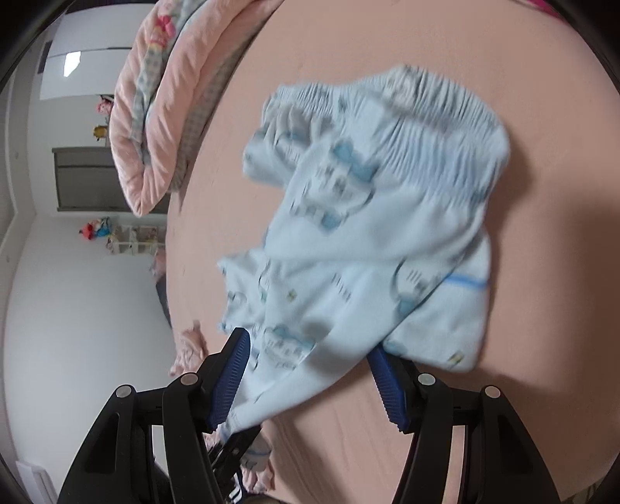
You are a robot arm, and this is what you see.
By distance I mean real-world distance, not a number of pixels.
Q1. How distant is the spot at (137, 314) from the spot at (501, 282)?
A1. ~2435 mm

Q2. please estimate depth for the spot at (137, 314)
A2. About 1773 mm.

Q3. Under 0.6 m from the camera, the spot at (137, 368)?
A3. no

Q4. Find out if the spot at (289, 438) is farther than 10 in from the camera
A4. no

